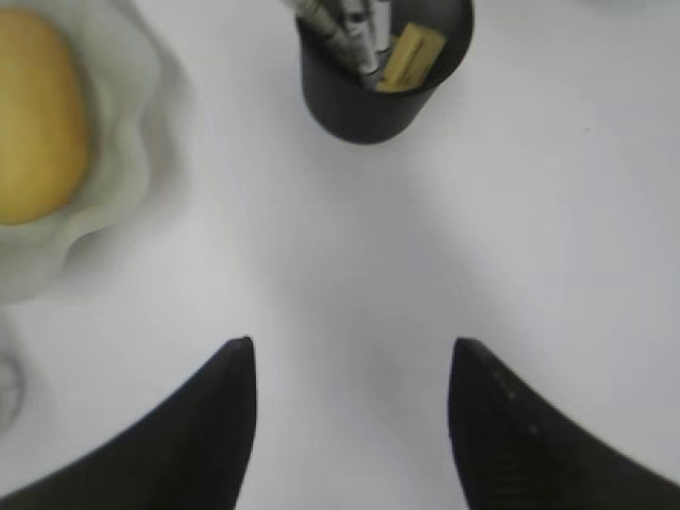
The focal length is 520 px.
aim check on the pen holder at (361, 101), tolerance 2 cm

no

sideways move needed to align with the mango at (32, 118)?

left 16.3 cm

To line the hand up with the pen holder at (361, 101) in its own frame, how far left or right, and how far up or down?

right 0.7 cm, then up 4.3 cm

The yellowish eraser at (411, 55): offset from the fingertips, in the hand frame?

right 3.4 cm, then up 6.3 cm, then forward 18.8 cm

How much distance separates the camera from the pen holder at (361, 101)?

~25.4 cm

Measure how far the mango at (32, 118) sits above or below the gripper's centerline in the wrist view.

up 3.2 cm

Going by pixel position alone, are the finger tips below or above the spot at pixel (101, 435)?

above

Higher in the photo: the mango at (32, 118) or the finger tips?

the mango at (32, 118)

